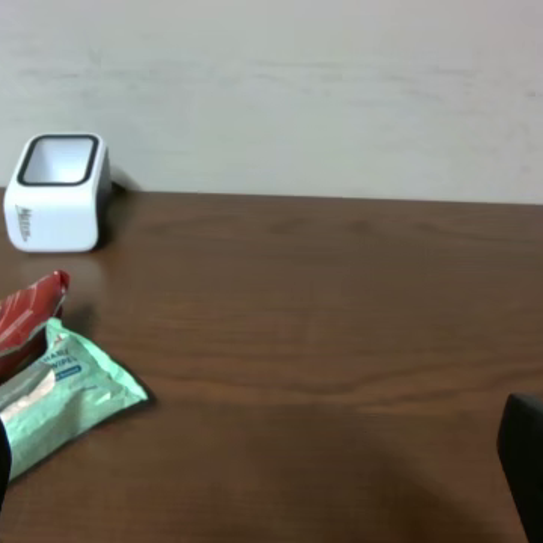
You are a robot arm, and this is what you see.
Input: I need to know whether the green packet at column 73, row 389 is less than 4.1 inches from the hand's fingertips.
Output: nope
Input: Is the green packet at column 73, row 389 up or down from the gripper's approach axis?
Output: down
